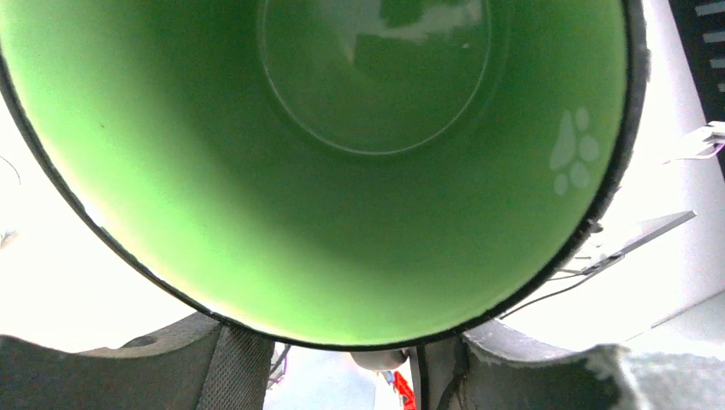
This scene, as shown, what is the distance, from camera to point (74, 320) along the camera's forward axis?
1.175 ft

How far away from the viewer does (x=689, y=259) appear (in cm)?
263.7

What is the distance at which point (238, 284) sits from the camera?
0.080 m

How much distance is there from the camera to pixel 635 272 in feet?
8.555

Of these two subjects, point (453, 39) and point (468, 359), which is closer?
point (468, 359)

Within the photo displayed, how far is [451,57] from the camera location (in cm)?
11.7

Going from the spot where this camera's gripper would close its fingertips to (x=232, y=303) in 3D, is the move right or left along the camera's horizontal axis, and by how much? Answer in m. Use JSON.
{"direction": "left", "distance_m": 0.020}

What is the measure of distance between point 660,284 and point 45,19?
3.452 meters

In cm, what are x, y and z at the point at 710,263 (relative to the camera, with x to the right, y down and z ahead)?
(250.9, 40.4, 266.7)

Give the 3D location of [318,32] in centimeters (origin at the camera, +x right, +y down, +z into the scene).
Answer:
(-1.6, -5.8, 12.1)

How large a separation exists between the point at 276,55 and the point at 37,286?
380mm

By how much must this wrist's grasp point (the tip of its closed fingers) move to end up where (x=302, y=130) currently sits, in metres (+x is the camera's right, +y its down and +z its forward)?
(-0.015, -0.052, -0.020)

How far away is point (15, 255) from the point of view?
1.121 feet

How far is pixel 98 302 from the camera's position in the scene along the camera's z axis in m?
0.390

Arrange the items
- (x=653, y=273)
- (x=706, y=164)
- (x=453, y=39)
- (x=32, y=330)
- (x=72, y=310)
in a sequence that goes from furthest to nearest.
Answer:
(x=653, y=273)
(x=706, y=164)
(x=72, y=310)
(x=32, y=330)
(x=453, y=39)

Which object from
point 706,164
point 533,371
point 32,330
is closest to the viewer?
point 533,371

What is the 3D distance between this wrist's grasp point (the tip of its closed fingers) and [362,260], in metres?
0.057

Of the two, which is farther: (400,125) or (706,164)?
(706,164)

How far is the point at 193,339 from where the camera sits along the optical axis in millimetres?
74

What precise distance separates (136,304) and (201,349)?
1.442ft

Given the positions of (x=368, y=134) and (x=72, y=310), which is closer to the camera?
(x=368, y=134)

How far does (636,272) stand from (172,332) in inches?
127.07

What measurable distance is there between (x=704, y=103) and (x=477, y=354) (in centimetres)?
339.9

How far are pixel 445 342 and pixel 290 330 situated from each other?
0.032 meters

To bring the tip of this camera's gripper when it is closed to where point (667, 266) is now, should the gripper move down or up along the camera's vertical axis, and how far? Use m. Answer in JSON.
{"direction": "down", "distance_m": 0.398}

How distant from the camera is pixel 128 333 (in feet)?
1.315

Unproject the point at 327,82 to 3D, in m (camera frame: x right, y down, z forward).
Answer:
(-0.014, -0.043, 0.125)
